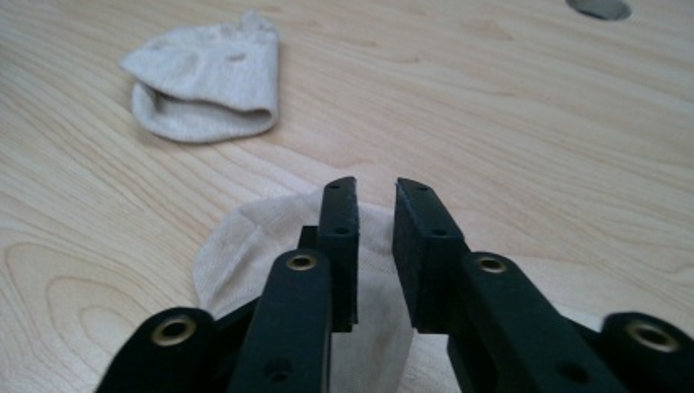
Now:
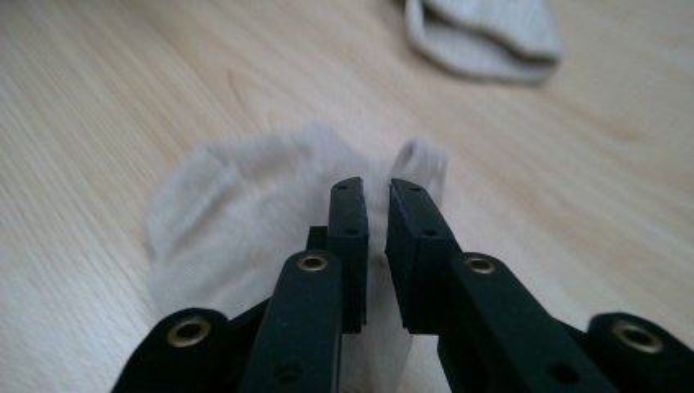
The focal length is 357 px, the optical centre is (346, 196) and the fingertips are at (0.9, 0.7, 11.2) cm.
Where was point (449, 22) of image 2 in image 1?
[172, 98]
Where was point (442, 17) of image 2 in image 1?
[165, 95]
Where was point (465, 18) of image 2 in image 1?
[182, 93]
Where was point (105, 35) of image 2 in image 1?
out of view
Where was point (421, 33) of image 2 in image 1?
[143, 115]
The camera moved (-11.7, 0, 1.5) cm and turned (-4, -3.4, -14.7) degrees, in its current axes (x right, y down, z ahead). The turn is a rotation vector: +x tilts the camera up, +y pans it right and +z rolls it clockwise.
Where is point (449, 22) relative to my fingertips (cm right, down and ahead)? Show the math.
Match in image 1: (172, 98)
Lens distortion: small
With the camera's turn undone = (172, 98) rotated by (4, 3.4, 14.7) degrees = (227, 35)
Parallax in x = 227 - 449 = -222 px
Pixels from centre = 227 - 346 = -119 px
Depth = (focal length * move right - pixels from centre * move ahead) / parallax = (357 * (-11.7) - (-119) * 1.5) / (-222) = (-4176.9 - (-178.5)) / (-222) = -3998.4 / (-222) = 18.0 cm
Right of the camera = (x - centre x) * depth / focal length = (449 - 346) * 18.0 / 357 = 5.2 cm
Down from the camera = (y - centre y) * depth / focal length = (22 - 196) * 18.0 / 357 = -8.8 cm
Offset = (right, down, depth) - fingertips = (5.2, -8.8, 18.0) - (0.9, 0.7, 11.2) = (4.3, -9.5, 6.8) cm
If I closed now, would that point be between the fingertips? no
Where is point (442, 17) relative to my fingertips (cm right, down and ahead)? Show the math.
Match in image 1: (165, 95)
Lens distortion: small
With the camera's turn undone = (165, 95) rotated by (4, 3.4, 14.7) degrees = (221, 30)
Parallax in x = 221 - 442 = -221 px
Pixels from centre = 221 - 346 = -125 px
Depth = (focal length * move right - pixels from centre * move ahead) / parallax = (357 * (-11.7) - (-125) * 1.5) / (-221) = (-4176.9 - (-187.5)) / (-221) = -3989.4 / (-221) = 18.1 cm
Right of the camera = (x - centre x) * depth / focal length = (442 - 346) * 18.1 / 357 = 4.9 cm
Down from the camera = (y - centre y) * depth / focal length = (17 - 196) * 18.1 / 357 = -9.1 cm
Offset = (right, down, depth) - fingertips = (4.9, -9.1, 18.1) - (0.9, 0.7, 11.2) = (4.0, -9.8, 6.9) cm
If I closed now, would that point be between the fingertips? no
